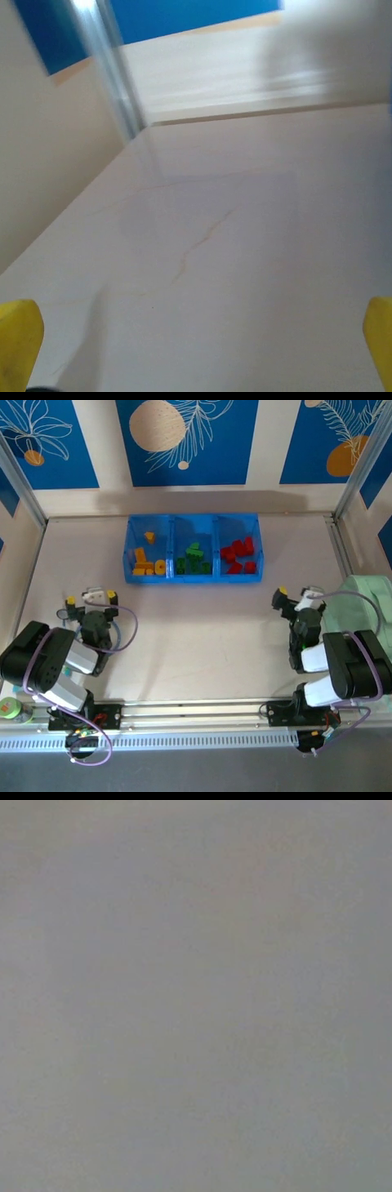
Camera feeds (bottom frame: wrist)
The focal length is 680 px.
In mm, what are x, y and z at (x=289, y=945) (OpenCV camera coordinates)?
(34, -19, 267)

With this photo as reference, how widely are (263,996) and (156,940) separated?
5.1cm

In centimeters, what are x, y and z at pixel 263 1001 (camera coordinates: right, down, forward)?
(2.3, 0.1, 24.7)

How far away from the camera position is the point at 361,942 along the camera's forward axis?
0.27 meters

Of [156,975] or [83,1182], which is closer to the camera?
[83,1182]

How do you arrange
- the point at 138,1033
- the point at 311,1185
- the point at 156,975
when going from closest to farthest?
the point at 311,1185 < the point at 138,1033 < the point at 156,975

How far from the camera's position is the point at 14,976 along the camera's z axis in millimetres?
263

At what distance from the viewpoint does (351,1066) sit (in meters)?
0.23

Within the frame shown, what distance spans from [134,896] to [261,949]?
0.07m

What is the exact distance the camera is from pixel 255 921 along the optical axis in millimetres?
279

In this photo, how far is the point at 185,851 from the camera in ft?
1.05

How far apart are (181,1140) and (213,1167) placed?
12mm

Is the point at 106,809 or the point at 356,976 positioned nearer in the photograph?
the point at 356,976

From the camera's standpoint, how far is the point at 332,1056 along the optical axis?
22.8 cm

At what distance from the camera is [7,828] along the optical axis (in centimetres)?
34.8

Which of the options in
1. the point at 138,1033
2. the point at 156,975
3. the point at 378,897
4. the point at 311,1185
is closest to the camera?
the point at 311,1185

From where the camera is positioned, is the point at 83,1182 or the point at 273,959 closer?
the point at 83,1182

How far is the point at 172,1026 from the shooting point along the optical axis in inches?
9.45

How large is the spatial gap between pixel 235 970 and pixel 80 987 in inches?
2.30

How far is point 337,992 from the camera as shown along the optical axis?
0.25m

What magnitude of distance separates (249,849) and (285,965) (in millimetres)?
80

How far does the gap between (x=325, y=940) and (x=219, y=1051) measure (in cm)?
6.7

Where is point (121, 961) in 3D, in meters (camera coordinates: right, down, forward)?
(-0.029, -0.014, 0.266)
